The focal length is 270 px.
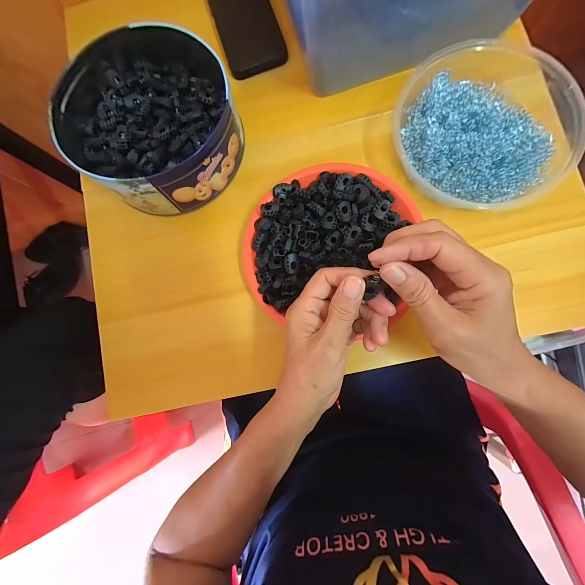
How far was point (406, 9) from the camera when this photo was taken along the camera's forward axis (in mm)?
258

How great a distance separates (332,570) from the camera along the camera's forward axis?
0.876 feet

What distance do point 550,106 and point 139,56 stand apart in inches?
20.08

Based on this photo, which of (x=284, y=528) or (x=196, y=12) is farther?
(x=196, y=12)

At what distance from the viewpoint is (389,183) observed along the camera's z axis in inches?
11.59

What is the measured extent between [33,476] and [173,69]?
0.652 meters

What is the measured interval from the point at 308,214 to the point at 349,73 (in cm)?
18.5

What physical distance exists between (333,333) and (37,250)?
1.097 meters

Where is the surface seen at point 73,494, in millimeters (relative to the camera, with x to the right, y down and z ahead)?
(-403, 372, 489)

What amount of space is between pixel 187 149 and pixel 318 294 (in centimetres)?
23.4

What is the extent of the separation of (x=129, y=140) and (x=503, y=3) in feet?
1.431

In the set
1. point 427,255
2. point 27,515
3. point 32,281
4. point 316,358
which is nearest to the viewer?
point 427,255

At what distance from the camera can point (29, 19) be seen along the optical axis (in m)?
0.450

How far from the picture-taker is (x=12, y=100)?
18.40 inches

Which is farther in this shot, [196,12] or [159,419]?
[159,419]

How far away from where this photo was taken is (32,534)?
1.430 feet

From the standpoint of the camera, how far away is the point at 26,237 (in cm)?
82.2

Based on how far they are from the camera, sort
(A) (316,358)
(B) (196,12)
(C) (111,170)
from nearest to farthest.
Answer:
1. (A) (316,358)
2. (C) (111,170)
3. (B) (196,12)

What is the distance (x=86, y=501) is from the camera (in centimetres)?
51.0

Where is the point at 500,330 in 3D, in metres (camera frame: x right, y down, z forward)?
(0.140, 0.025, 0.178)

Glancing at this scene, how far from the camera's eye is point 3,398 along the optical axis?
1.457 feet

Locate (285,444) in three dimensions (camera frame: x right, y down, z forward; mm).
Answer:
(-6, 136, 237)

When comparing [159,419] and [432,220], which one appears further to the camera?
[159,419]
